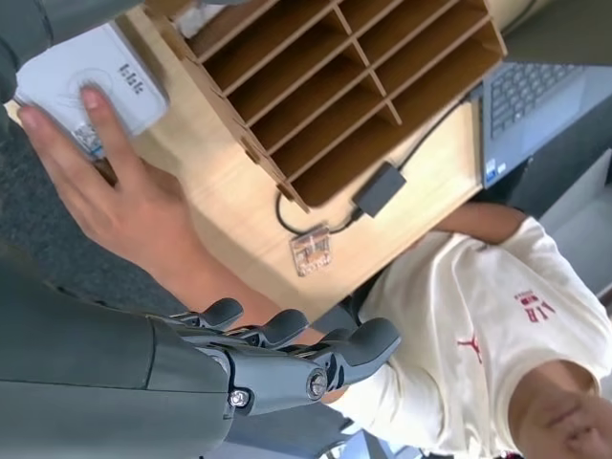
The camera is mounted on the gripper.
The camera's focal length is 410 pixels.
Order pixel (415, 427) and pixel (402, 302) by distance to the camera: which is closest?
=> Pixel (415, 427)
what depth is pixel (114, 221) at
(in mm)
=> Roughly 309 mm
Please determine how far apart pixel (415, 427) and pixel (42, 142) are. (in mm)
=> Roughly 696 mm
Could you work out the distance between pixel (86, 193) and pixel (76, 135) in mm?
=> Roughly 43 mm
